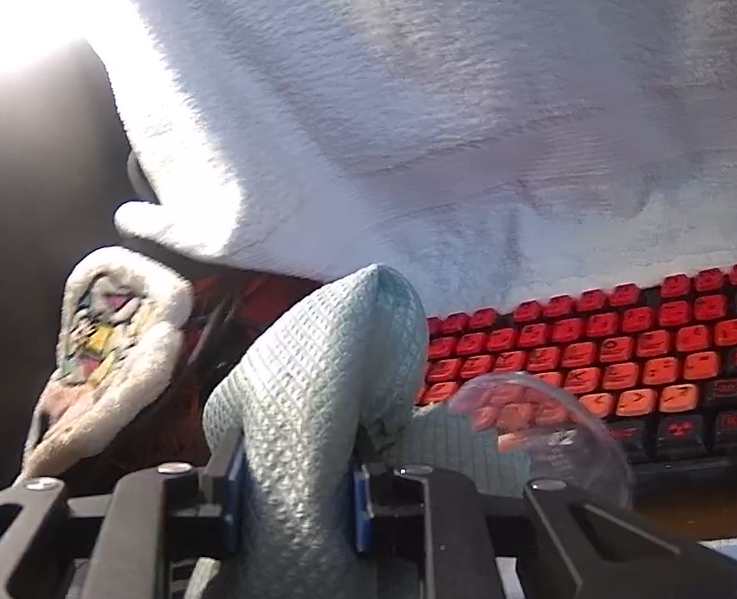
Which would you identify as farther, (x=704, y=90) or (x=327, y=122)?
(x=327, y=122)

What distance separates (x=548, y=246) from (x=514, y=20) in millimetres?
133

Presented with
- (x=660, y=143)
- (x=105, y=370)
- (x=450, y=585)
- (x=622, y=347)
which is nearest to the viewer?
(x=450, y=585)

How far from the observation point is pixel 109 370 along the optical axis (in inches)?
12.89

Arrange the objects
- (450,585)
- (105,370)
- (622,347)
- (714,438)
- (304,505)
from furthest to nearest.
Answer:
(105,370)
(622,347)
(714,438)
(304,505)
(450,585)

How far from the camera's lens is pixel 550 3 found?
0.886ft

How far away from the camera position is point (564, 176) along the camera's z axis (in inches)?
12.97

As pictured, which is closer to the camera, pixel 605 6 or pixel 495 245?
pixel 605 6

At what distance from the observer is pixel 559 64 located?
287 mm

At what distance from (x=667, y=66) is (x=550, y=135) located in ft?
0.253

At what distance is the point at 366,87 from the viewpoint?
0.330m

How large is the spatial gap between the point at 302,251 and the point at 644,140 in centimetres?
21.2

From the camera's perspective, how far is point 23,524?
0.223 ft

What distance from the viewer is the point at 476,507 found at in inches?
3.32

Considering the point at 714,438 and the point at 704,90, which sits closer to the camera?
the point at 714,438

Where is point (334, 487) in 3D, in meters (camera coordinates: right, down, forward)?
(-0.005, 0.033, 0.104)

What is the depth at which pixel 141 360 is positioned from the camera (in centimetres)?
29.4

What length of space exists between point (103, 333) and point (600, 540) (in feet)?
1.101

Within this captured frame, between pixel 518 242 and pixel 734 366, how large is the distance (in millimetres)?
171

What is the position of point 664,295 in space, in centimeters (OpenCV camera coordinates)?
(14.6, -0.2, 27.6)

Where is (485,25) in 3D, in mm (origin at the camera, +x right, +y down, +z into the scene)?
(62, -137, 283)

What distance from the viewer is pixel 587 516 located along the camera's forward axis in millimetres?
83

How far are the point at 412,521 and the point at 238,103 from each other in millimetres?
301
